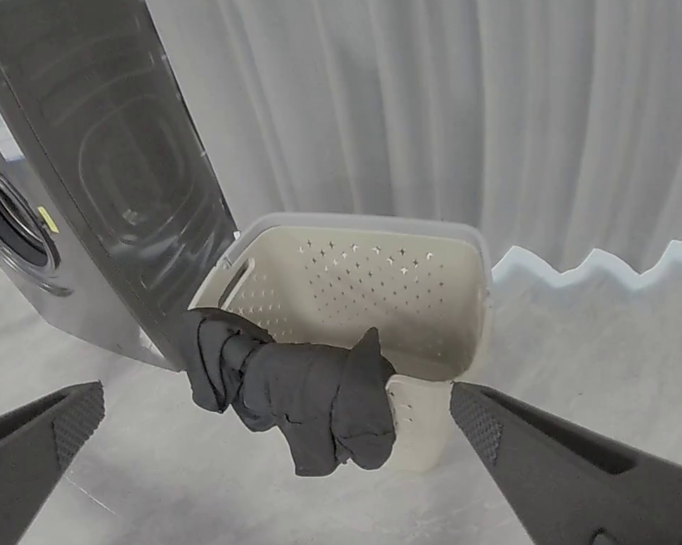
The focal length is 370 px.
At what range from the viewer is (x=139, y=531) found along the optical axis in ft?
1.915

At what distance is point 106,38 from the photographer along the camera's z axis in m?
0.496

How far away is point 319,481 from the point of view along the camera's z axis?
641mm

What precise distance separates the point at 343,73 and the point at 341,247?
349 millimetres

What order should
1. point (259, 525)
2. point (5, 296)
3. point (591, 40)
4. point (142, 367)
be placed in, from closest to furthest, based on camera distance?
point (591, 40), point (259, 525), point (142, 367), point (5, 296)

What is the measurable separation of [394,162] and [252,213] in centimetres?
43.8

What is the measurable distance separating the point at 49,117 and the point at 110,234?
23.6 centimetres

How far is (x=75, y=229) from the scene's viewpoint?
0.513m

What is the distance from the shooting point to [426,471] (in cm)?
62.8

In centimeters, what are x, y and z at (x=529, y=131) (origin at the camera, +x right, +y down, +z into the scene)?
(35.5, -24.2, 62.5)

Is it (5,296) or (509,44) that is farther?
(5,296)

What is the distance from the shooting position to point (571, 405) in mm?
653

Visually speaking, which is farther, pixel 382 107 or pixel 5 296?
pixel 5 296

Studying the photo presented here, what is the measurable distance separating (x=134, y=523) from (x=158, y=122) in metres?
0.820

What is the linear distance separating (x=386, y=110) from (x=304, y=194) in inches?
11.90

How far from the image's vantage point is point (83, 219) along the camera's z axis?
52.5 cm

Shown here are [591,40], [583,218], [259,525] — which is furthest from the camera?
[583,218]

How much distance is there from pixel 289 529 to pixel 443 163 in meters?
0.728

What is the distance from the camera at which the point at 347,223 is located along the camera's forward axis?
600 millimetres

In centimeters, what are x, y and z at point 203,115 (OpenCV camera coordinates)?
(-31.3, -36.2, 76.4)

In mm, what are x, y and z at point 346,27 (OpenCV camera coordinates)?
(25, -435, 577)

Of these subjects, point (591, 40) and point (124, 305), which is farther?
point (124, 305)

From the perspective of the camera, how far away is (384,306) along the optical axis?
0.703 metres
